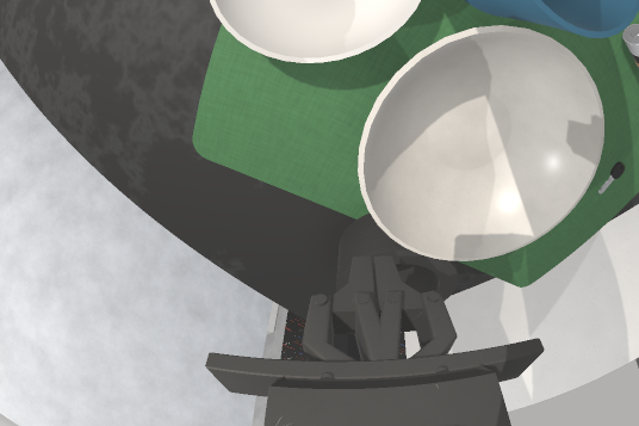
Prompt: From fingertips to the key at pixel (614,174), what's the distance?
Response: 27.7cm

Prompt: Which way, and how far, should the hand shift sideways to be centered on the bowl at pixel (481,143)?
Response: right by 8.8cm

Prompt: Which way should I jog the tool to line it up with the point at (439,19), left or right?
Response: right

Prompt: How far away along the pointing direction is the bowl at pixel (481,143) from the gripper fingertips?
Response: 9.5cm

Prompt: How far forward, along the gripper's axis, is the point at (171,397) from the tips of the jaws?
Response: 1.1cm

